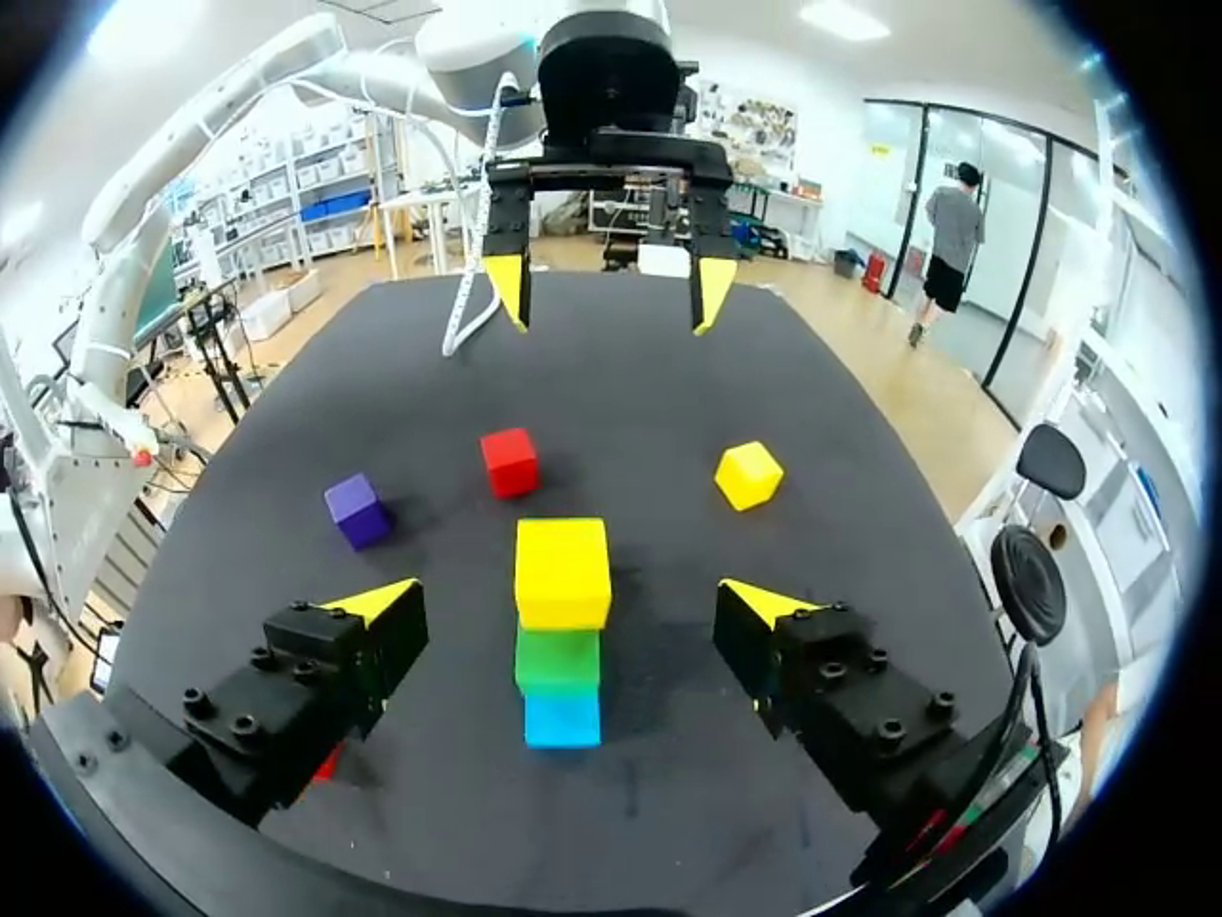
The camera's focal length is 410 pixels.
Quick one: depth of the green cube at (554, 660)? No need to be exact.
approximately 13 cm
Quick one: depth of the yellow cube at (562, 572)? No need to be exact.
approximately 12 cm
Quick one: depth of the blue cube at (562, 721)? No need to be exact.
approximately 14 cm
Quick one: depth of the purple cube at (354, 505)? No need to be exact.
approximately 21 cm
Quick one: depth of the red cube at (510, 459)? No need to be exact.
approximately 24 cm
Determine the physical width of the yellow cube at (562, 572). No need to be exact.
approximately 3 cm
